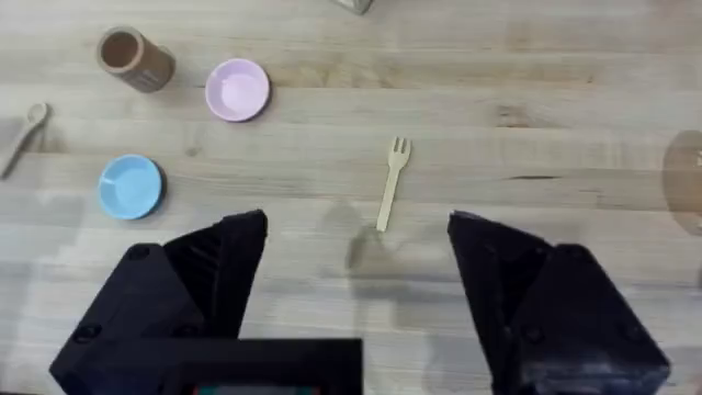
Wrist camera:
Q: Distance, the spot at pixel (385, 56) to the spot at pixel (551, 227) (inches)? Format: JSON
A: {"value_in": 10.9}
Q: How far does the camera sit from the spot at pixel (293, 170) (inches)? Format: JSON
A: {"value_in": 18.8}
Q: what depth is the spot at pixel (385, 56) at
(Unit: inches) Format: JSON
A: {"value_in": 19.2}
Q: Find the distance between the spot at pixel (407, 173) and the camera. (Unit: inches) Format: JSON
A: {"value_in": 18.3}
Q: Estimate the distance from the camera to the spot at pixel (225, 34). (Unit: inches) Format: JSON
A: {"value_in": 20.0}
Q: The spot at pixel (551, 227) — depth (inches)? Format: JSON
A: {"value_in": 17.5}
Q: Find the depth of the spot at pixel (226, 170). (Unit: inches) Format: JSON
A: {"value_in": 19.1}
